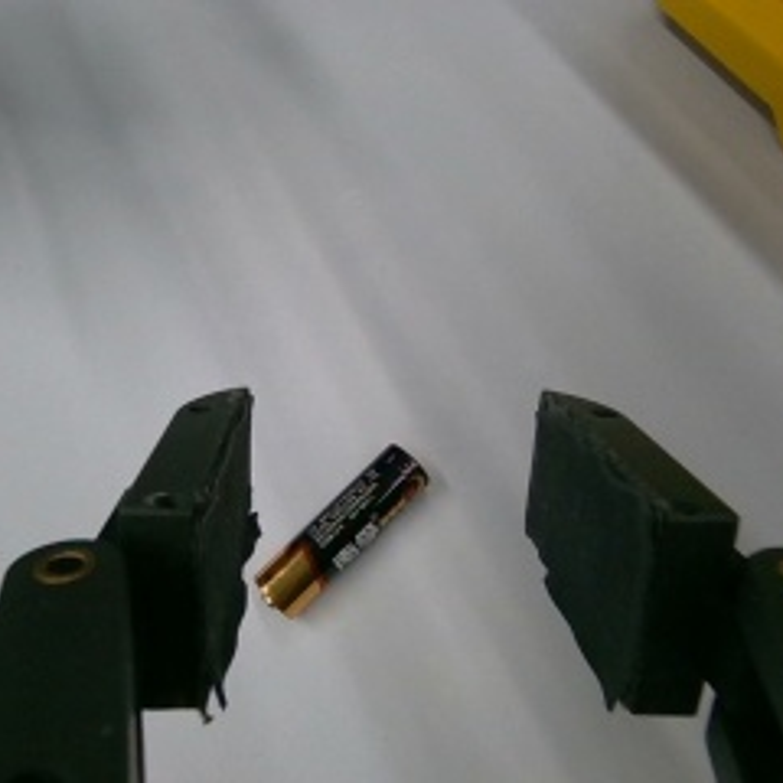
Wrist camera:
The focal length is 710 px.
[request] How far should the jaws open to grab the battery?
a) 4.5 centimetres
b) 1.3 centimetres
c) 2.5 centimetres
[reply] b)
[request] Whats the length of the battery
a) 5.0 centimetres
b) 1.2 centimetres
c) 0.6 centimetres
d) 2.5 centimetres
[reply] a)
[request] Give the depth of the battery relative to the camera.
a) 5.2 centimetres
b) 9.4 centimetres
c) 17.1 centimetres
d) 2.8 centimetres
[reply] c)
